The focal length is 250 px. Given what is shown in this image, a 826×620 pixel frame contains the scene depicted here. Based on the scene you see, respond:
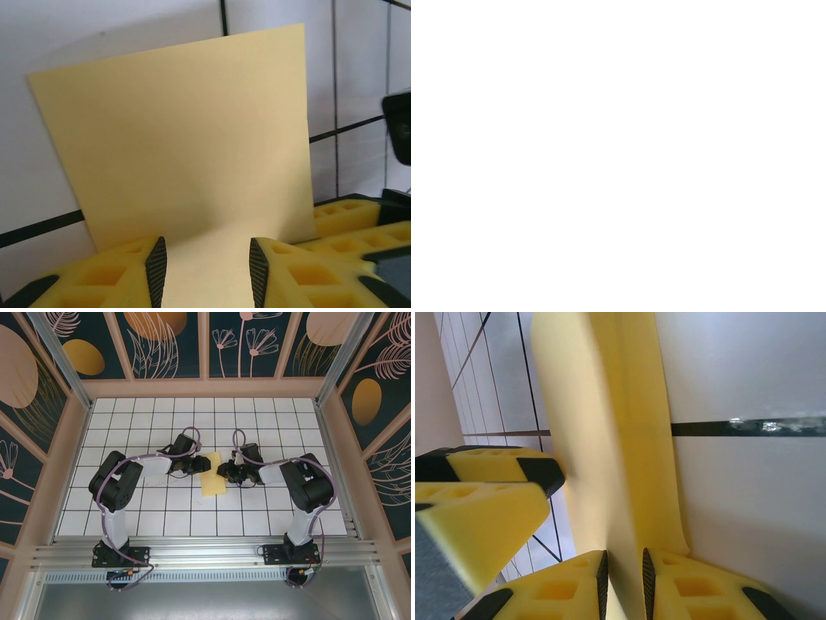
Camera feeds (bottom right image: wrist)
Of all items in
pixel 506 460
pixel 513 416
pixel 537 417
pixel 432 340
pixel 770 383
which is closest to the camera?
pixel 770 383

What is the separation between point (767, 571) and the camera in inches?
2.50

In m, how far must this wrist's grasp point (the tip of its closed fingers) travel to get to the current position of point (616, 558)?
0.015

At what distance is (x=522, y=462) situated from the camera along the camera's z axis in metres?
0.133

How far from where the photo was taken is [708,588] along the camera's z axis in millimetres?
69

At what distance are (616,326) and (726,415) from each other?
0.143ft

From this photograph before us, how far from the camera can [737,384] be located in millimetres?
59

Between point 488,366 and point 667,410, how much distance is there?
234 millimetres

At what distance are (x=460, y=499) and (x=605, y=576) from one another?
0.056 m

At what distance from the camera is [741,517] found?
6.6cm

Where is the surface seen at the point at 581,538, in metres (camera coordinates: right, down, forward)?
(-0.023, 0.041, 0.148)

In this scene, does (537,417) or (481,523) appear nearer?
(481,523)

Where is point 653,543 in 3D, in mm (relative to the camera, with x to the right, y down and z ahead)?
(12, 26, 89)

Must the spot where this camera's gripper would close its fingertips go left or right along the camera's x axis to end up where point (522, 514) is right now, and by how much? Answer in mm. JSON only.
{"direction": "left", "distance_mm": 40}

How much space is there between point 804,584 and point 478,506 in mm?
96

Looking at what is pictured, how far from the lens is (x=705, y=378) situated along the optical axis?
6.6 centimetres

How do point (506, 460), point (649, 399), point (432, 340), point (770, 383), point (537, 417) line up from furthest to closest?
point (432, 340), point (537, 417), point (506, 460), point (649, 399), point (770, 383)

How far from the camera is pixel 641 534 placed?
0.291 feet

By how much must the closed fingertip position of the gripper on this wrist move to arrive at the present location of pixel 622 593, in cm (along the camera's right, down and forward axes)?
(-0.1, 2.0, 1.6)

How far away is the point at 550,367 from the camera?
129 millimetres

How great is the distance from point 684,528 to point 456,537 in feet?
0.242

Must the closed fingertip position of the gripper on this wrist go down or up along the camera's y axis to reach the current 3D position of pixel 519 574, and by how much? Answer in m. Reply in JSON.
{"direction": "down", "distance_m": 0.123}

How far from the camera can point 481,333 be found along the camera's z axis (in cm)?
24.4

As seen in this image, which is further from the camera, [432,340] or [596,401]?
[432,340]

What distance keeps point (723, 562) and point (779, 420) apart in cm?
4.3

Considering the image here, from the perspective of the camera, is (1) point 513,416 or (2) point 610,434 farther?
(1) point 513,416

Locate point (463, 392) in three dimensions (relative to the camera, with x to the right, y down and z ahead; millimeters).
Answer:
(-264, -129, 423)
